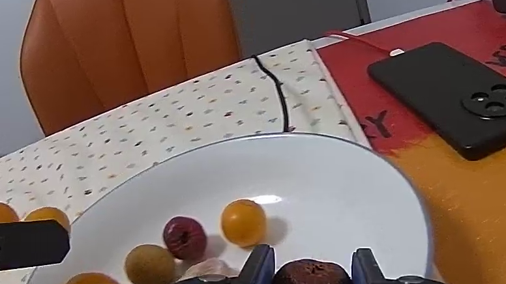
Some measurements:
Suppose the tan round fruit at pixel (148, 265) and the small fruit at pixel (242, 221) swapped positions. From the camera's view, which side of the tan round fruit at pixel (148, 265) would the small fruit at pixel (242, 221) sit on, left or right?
left
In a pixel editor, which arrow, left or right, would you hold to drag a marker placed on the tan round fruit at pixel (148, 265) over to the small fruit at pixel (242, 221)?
right
